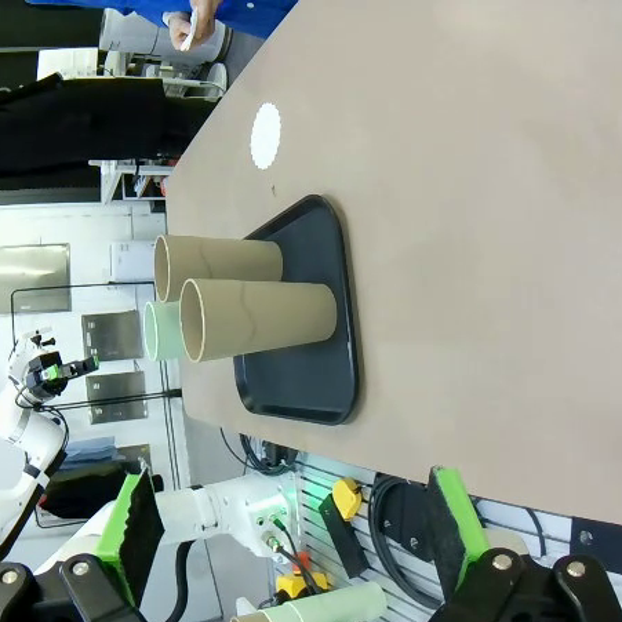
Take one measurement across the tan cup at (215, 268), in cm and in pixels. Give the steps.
True size ≈ 16.8 cm
Edge pixels: (155, 268), (282, 268)
Size in the image = 282 - 155 = 127 px
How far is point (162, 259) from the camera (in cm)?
63.9
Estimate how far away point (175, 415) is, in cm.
440.6
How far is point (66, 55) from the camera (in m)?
2.701
